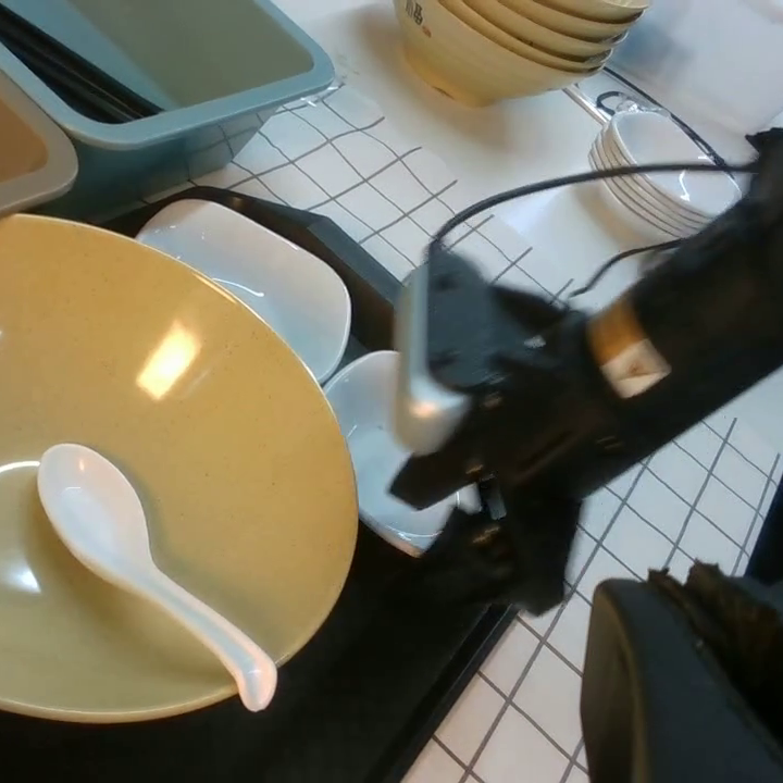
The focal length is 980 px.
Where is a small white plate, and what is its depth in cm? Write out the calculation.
Location: (260, 268)
Edges: (171, 205), (346, 341)
Span in the image = sqrt((346 - 171)**2 + (341 - 205)**2) = 222 px
Physical span ~ 12.6 cm
Depth = focal length * physical span / span in the image = 980 * 12.6 / 222 = 55.6 cm
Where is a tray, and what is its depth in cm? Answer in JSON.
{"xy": [376, 675], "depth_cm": 44.8}
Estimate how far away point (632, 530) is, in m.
0.600
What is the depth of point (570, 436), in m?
0.366
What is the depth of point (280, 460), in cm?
41.3
